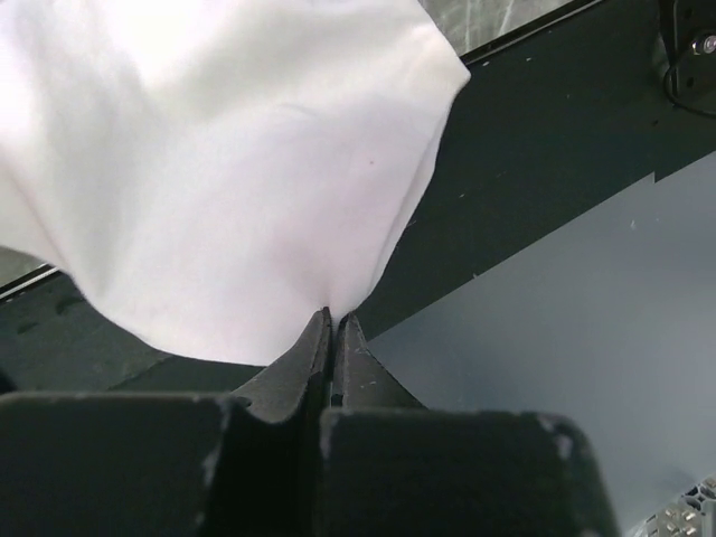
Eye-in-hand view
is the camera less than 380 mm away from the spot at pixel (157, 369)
Yes.
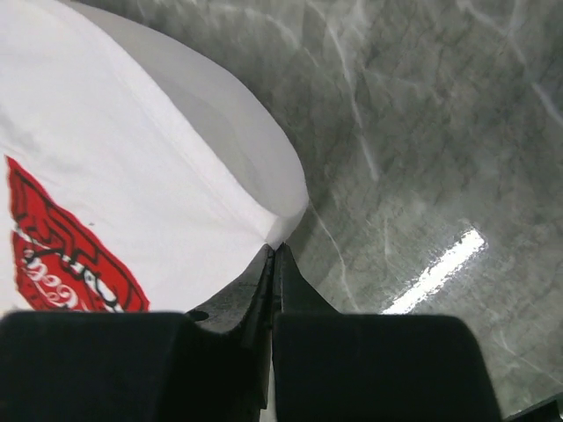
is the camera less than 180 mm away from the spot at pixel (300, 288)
Yes.
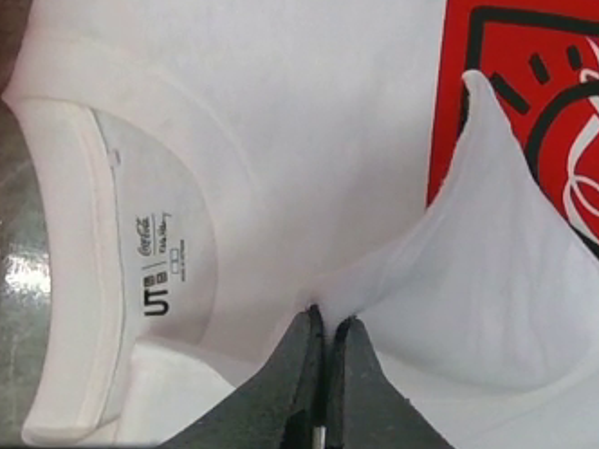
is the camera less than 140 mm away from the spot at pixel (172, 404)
No.
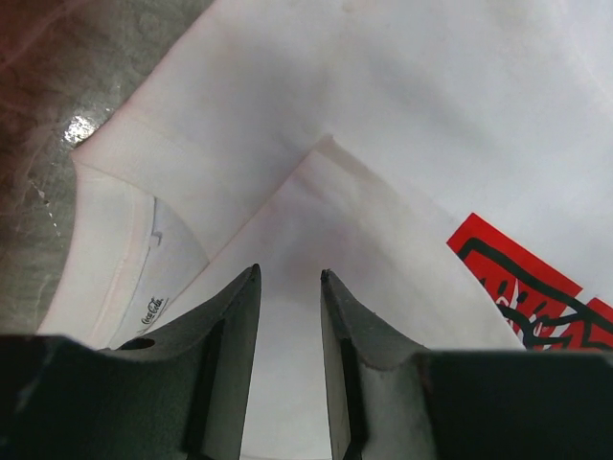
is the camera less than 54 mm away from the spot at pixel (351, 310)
No.
